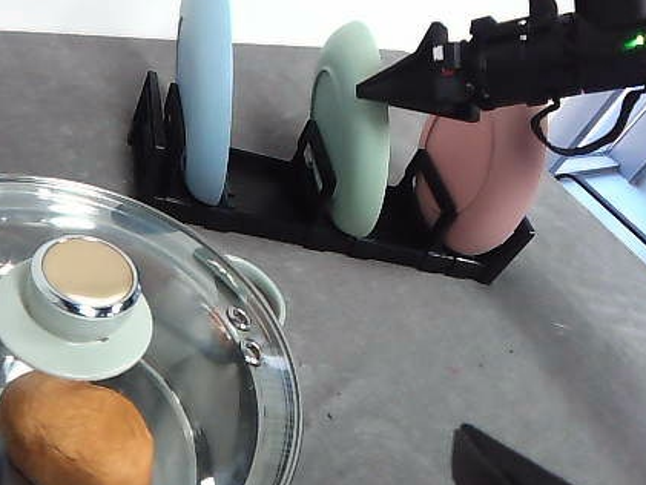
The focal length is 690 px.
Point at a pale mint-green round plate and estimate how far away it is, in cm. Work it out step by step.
Location: (353, 126)
Edges: (338, 30), (366, 234)
Span in pixels = √((366 − 338)² + (234 − 30)²) = 206 px
Real span ≈ 18.9 cm
Depth = focal length × real span ÷ span in pixels = 690 × 18.9 ÷ 206 = 63.3 cm
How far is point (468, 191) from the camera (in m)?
0.679
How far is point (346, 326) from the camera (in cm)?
63.7
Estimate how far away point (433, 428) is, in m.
0.584
